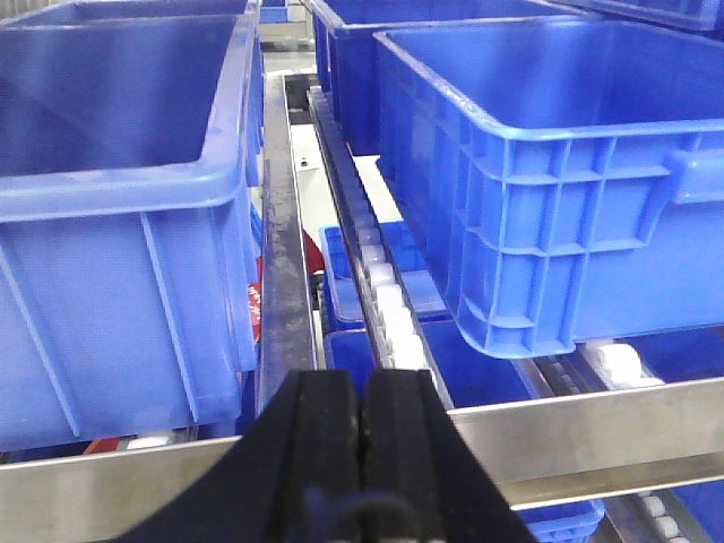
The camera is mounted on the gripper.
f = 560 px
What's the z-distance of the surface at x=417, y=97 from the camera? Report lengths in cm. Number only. 49
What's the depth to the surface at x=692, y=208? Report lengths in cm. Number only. 35
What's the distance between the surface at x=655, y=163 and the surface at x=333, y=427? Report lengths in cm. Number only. 31
